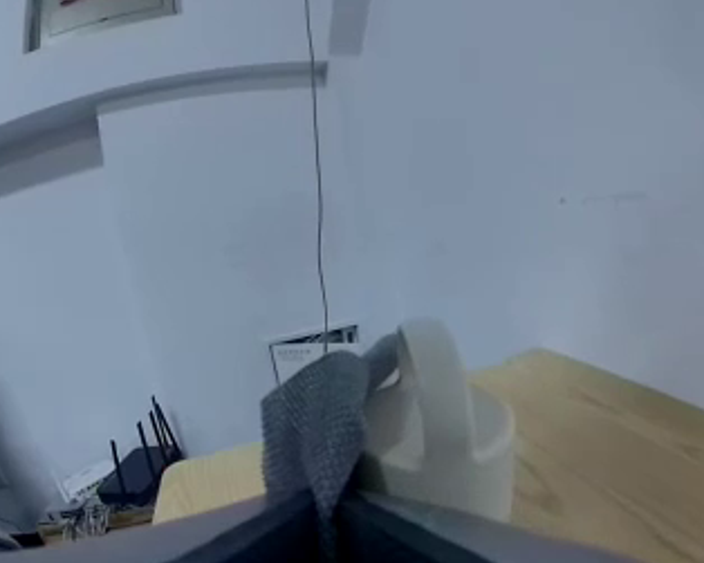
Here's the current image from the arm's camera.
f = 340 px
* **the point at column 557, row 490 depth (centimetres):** 24
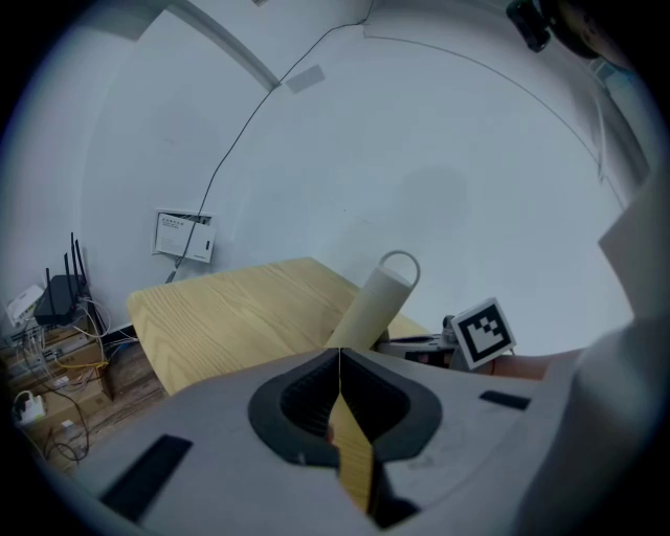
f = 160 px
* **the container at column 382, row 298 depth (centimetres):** 18
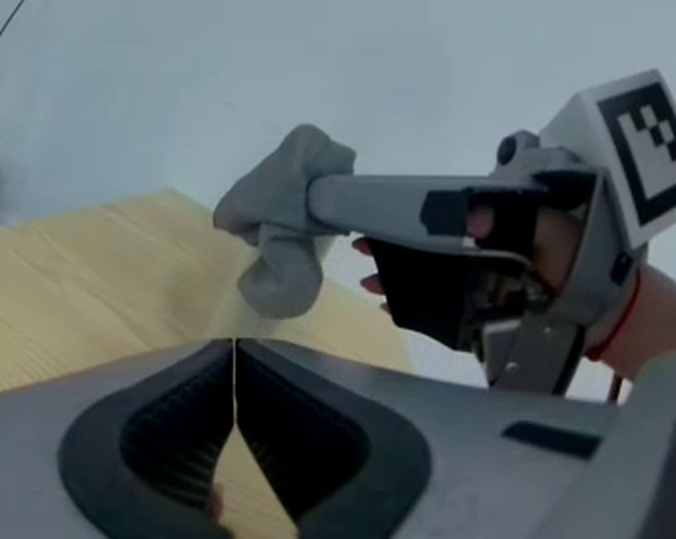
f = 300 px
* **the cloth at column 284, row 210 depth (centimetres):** 16
